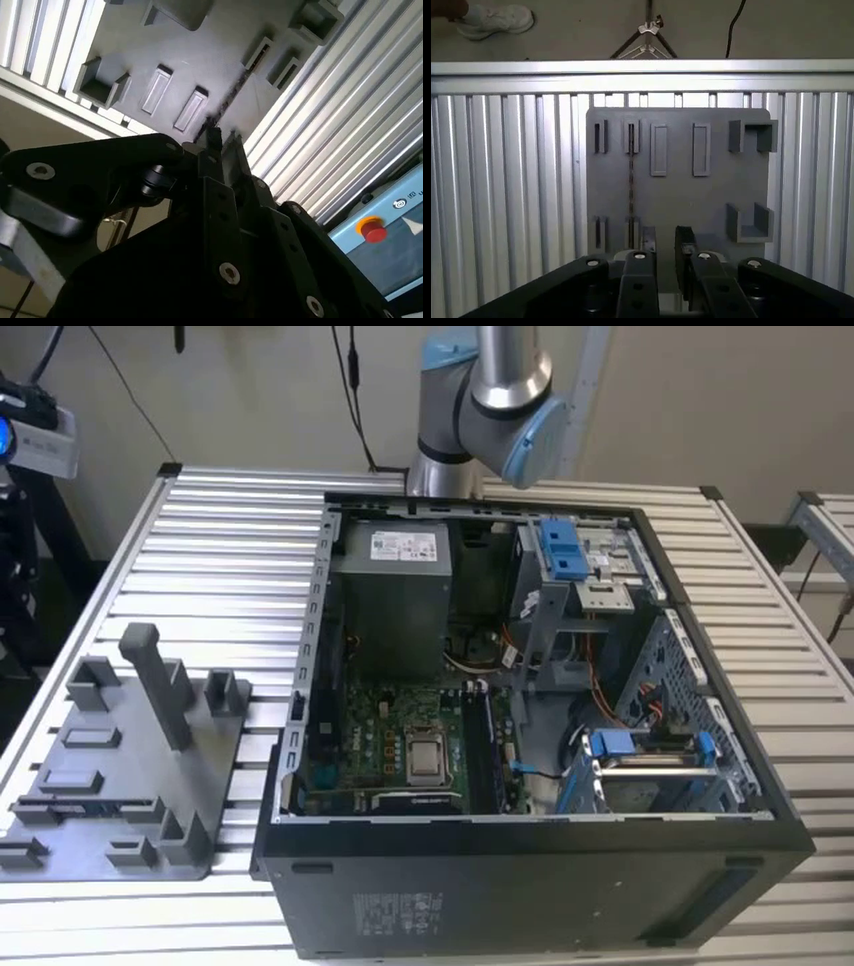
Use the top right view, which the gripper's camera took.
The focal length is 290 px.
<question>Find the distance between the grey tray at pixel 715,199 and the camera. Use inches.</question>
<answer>12.9 inches.</answer>
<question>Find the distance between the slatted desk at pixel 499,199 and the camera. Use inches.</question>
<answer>13.1 inches.</answer>
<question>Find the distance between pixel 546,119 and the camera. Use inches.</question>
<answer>12.8 inches.</answer>
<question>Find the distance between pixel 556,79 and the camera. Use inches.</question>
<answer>12.8 inches.</answer>
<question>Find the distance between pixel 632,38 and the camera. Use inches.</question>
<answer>32.2 inches.</answer>
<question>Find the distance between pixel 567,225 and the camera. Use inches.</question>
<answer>13.2 inches.</answer>
